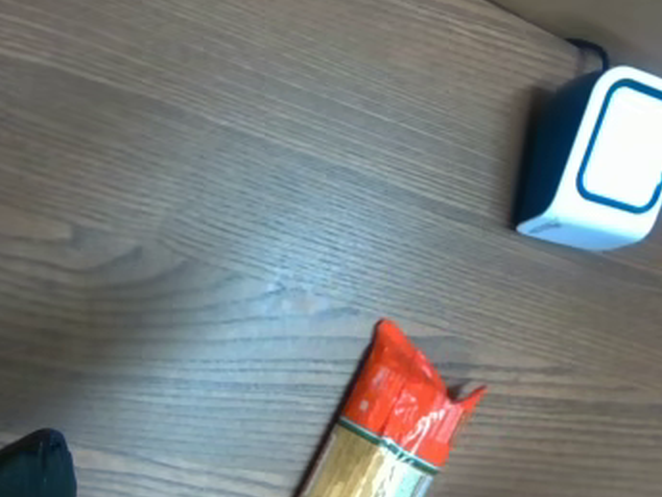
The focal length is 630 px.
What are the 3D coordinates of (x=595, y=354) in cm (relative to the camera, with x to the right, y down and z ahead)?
(21.6, 8.6, 49.0)

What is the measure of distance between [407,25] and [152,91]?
0.614ft

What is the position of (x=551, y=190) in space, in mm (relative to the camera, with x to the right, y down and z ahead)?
(154, -40, 422)

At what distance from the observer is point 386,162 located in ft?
1.461

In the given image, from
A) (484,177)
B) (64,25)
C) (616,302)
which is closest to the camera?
(64,25)

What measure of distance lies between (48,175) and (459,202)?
0.273m

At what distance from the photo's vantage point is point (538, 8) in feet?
1.539

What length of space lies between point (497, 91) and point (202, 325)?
0.280m

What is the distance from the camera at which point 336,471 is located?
15.93 inches

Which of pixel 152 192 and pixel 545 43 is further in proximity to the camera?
pixel 545 43

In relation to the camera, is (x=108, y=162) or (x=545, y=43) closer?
(x=108, y=162)

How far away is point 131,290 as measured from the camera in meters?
0.394

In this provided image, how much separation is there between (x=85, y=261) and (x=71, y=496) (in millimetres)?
308

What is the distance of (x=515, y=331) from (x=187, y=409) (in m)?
0.244

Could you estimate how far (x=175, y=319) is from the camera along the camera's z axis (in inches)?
15.77

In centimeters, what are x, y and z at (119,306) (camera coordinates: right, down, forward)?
(-12.7, 3.5, 39.2)

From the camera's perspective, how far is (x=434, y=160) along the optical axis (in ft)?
1.495

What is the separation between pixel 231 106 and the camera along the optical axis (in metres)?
0.416

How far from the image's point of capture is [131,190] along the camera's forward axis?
0.397 m

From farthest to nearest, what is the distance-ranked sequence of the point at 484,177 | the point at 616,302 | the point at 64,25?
1. the point at 616,302
2. the point at 484,177
3. the point at 64,25

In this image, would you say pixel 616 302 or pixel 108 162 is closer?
pixel 108 162

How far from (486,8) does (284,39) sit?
0.541 feet

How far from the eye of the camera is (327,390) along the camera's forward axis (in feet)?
1.397
